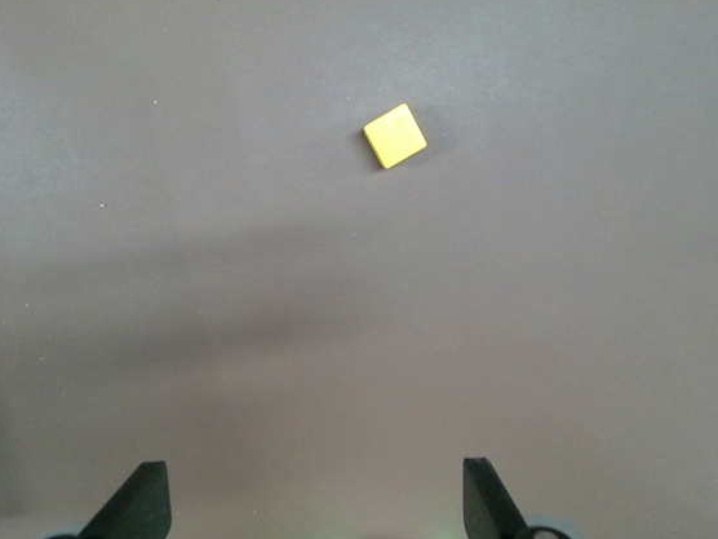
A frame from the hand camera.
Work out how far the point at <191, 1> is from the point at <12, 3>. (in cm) Approx. 19.1 centimeters.
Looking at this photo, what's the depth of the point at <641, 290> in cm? Approx. 61.2 centimeters.
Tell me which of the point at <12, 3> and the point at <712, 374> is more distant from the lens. The point at <712, 374>.
